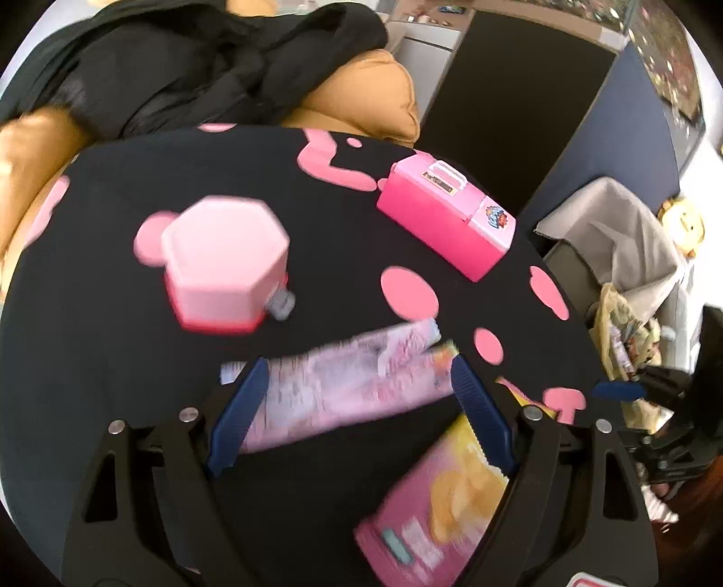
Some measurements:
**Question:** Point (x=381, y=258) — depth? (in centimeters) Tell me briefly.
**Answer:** The distance between the lens and point (x=381, y=258) is 19.6 cm.

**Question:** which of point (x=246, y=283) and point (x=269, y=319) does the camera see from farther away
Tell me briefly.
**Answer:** In this photo, of point (x=246, y=283) and point (x=269, y=319), the more distant one is point (x=269, y=319).

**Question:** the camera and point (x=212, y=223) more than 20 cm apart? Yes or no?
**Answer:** No.

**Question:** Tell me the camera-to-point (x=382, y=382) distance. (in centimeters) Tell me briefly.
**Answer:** Along the camera's viewing axis, point (x=382, y=382) is 12.8 cm out.

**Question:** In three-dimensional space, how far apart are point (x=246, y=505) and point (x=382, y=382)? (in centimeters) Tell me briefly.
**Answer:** Measured point to point, point (x=246, y=505) and point (x=382, y=382) are 8.6 cm apart.

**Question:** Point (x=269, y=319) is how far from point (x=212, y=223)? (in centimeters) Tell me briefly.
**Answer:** The actual distance between point (x=212, y=223) and point (x=269, y=319) is close to 5.7 cm.

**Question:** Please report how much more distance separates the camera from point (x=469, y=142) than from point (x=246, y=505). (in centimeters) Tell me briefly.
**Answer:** The difference in camera distance, point (x=469, y=142) minus point (x=246, y=505), is 47.4 cm.

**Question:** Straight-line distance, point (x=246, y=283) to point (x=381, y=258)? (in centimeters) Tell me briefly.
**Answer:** The distance of point (x=246, y=283) from point (x=381, y=258) is about 10.8 cm.

